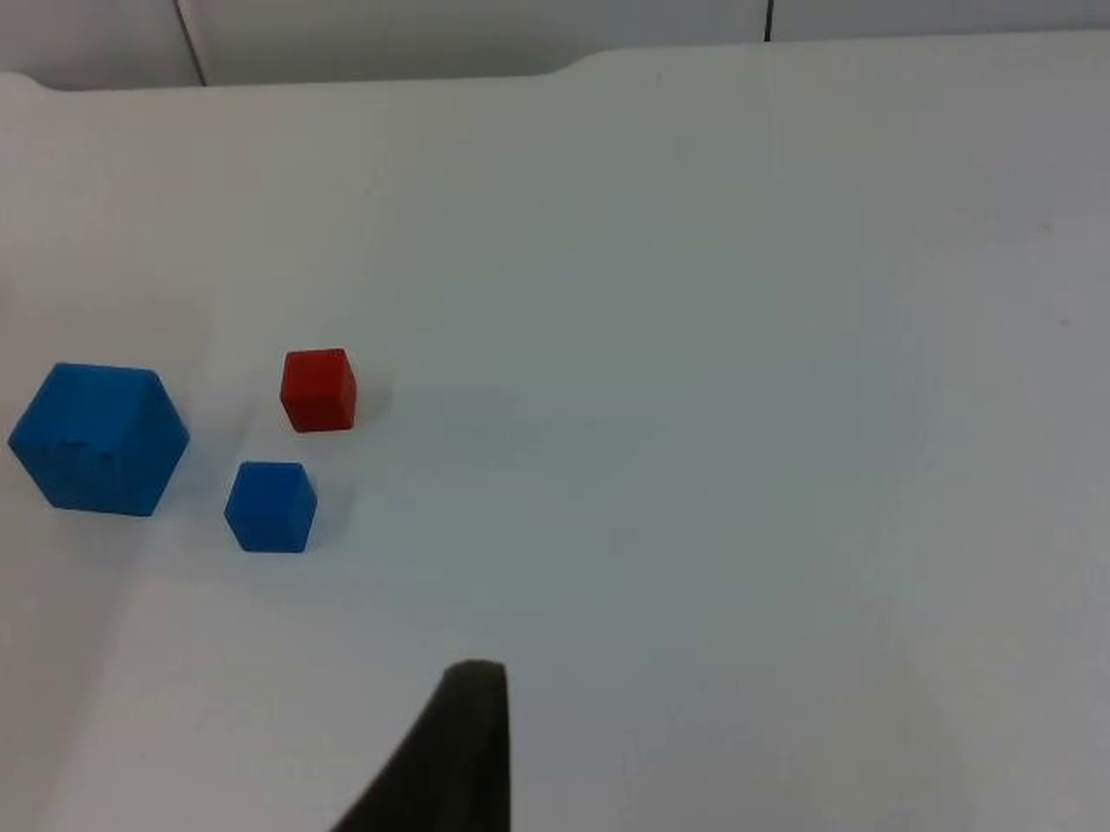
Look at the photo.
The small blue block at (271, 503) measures 3.9 cm across.
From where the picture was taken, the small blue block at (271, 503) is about 46.2 cm away.
